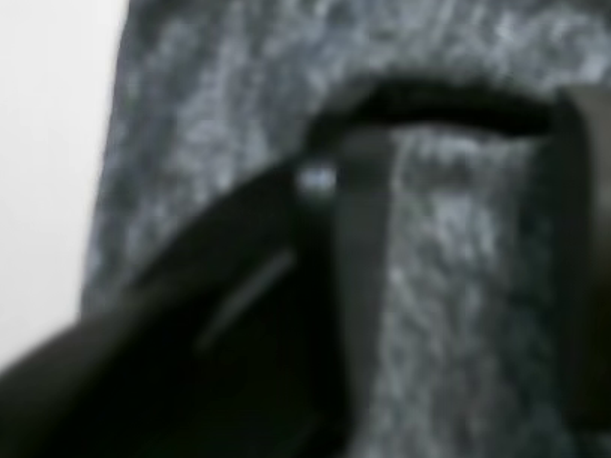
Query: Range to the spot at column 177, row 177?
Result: It's about 11.6cm away.
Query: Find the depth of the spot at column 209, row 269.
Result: I'd say 8.5cm.
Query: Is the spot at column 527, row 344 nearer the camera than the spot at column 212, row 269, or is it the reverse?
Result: The spot at column 212, row 269 is closer.
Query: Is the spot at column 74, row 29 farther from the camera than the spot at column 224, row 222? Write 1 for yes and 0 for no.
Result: 1
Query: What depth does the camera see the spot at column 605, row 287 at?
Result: Roughly 8.4cm.
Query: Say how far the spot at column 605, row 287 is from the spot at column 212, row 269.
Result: About 4.1cm apart.
